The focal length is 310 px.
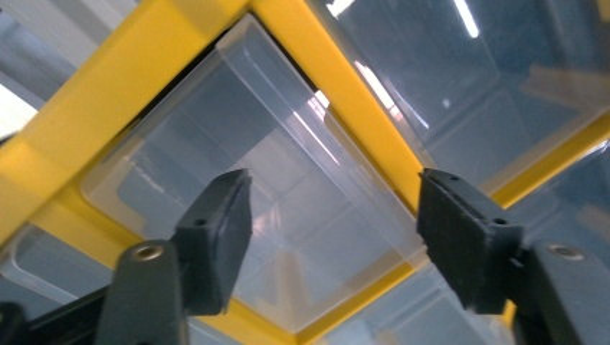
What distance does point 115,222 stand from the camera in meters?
0.107

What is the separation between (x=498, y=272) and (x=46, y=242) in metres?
0.130

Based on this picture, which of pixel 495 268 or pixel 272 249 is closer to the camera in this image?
pixel 495 268

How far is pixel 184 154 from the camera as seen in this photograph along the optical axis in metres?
0.102

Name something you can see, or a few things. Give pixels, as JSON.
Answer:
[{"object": "clear plastic drawer", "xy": [288, 216]}]

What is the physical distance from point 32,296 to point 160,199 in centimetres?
5.3

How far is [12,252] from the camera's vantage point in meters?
0.097

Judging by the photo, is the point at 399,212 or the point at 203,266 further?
the point at 399,212

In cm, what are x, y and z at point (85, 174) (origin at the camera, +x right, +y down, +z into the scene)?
(-7.0, 0.1, 9.8)

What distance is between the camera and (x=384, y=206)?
110 millimetres

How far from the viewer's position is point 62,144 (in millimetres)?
86

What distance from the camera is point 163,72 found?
0.082m

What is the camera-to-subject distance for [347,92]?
0.310 feet

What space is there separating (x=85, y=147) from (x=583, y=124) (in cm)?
17.6

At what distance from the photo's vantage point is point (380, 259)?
13.8 centimetres

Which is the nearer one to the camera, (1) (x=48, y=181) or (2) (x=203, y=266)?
(2) (x=203, y=266)

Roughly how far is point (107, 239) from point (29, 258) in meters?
0.023

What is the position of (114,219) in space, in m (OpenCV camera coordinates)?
(-0.066, 0.016, 0.107)
